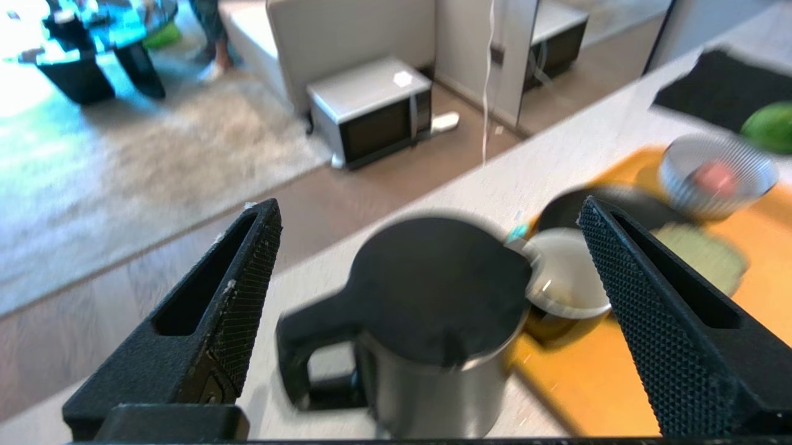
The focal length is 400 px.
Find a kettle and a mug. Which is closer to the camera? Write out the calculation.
Kettle: pixel (433, 290), depth: about 23.3 cm
Mug: pixel (566, 271), depth: about 38.7 cm
Comparison: 23.3 < 38.7
Closer: kettle
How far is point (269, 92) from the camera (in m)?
2.44
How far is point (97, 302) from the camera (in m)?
1.49
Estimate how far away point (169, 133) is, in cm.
218.5
